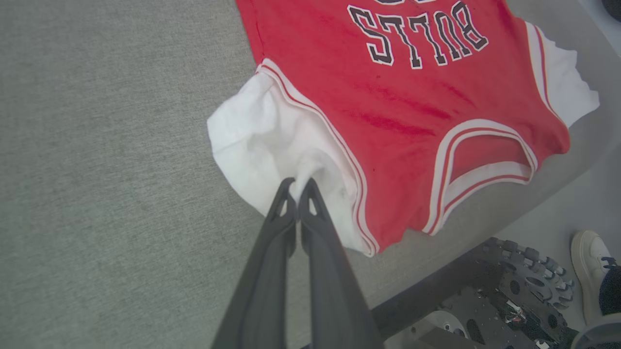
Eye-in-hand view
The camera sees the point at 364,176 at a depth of 18.2 cm.
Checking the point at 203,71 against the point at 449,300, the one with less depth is the point at 203,71.
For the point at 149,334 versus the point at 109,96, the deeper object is the point at 109,96.
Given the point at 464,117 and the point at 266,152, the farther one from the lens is the point at 464,117.
